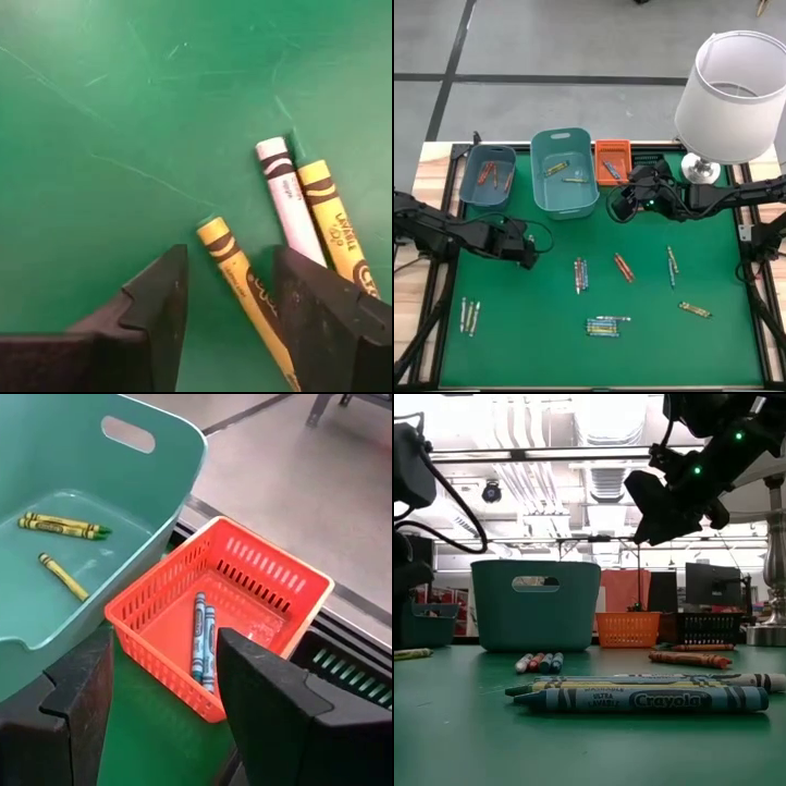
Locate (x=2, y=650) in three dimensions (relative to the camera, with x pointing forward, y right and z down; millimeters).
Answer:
(153, -90, 28)

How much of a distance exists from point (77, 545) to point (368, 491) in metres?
2.22

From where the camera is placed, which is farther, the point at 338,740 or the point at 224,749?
the point at 224,749

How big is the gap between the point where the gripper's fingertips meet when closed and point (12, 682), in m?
0.13

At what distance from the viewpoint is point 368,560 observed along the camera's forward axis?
5.897ft

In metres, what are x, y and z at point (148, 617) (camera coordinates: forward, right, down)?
(0.296, -0.041, 0.023)

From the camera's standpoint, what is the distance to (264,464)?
2210mm

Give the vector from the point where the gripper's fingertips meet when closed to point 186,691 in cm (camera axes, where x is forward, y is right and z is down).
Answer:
(13.1, 0.0, 5.1)

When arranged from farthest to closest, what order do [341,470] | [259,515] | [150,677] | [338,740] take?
[341,470], [259,515], [150,677], [338,740]

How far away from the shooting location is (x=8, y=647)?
0.15 metres

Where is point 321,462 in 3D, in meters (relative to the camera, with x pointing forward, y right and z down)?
(2.339, 0.767, -0.796)

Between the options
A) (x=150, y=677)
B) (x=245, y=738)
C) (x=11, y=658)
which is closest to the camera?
(x=245, y=738)

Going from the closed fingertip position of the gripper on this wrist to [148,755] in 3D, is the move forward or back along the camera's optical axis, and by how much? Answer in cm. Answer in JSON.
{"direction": "forward", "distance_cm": 12.8}

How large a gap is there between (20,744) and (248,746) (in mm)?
63

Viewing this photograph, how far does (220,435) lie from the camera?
2.36 meters

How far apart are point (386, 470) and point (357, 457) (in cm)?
18.6

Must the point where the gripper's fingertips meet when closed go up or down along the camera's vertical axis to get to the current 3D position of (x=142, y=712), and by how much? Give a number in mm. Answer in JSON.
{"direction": "down", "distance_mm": 71}

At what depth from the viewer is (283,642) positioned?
0.28 m

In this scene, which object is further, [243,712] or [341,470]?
[341,470]

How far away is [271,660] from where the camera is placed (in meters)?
0.09

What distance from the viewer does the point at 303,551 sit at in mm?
1750

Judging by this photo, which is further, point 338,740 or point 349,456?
point 349,456

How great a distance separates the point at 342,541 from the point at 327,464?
0.73 metres

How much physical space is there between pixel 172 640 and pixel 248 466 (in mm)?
2056

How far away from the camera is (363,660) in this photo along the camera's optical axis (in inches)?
10.26

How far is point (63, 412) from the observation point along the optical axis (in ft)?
1.08

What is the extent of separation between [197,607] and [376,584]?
1.58 meters
